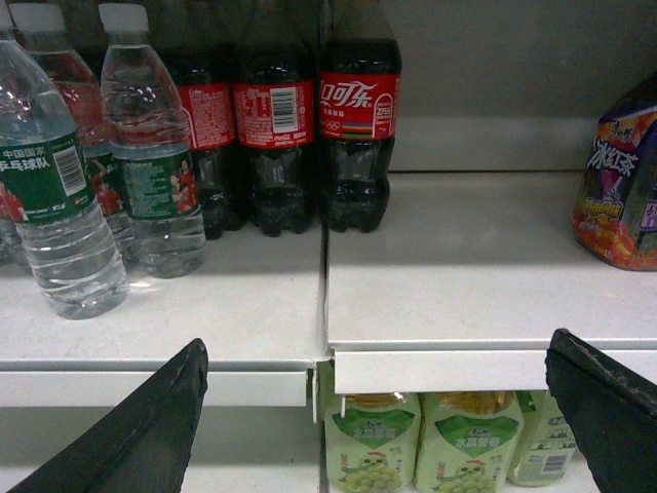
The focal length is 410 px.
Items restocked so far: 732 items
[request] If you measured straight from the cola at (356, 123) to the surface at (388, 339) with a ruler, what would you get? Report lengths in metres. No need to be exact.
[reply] 0.20
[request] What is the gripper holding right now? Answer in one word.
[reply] Nothing
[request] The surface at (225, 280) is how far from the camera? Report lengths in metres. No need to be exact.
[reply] 0.38
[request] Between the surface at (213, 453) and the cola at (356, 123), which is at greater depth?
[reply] surface at (213, 453)
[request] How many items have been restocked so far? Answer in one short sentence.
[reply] So far, 732 items have been restocked.
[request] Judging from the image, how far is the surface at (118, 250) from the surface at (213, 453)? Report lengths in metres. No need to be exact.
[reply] 0.29
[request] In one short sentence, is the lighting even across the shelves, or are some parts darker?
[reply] The lighting is uneven, with the back of the upper shelf darker than the front.
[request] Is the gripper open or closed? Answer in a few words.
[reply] It is open.
